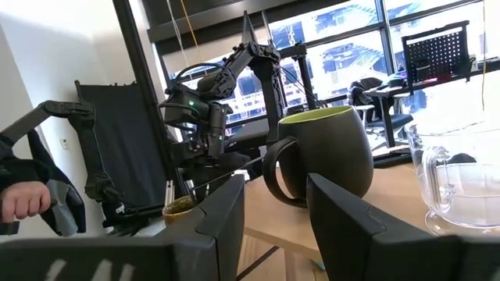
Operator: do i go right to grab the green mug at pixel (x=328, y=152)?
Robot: yes
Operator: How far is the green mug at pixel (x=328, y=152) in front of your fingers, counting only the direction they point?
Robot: ~133 millimeters
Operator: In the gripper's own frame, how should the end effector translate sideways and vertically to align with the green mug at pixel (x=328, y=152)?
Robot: 61 millimeters right, 43 millimeters down
